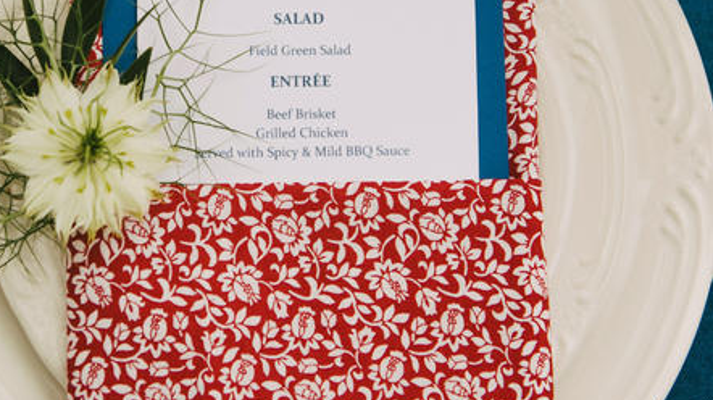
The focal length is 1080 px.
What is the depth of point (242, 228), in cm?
32.5
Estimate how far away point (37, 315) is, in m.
0.335
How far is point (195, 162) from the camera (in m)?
0.331
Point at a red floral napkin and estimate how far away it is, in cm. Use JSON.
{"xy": [320, 302], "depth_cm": 32.6}
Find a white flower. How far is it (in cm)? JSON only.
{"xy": [87, 154], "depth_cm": 30.6}
